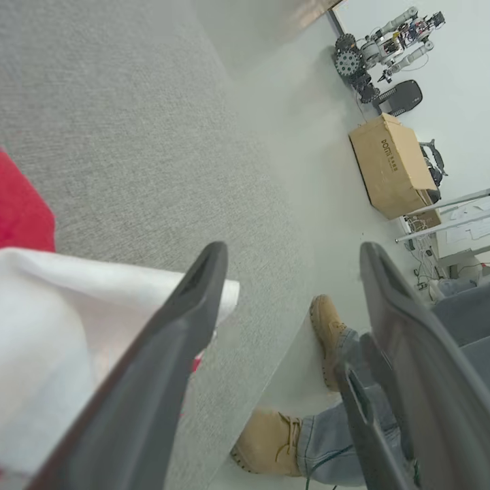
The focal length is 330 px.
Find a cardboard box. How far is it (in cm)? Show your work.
Pixel: (393, 167)
Edge pixels: (374, 118), (410, 211)
Apparent size = √((410 - 374)² + (211 - 118)²) = 100 px
True size ≈ 67.1 cm
Depth = focal length × true size / apparent size = 330 × 67.1 / 100 = 221.4 cm
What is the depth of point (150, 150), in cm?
23.7
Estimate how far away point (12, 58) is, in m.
0.172
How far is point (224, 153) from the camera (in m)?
0.320
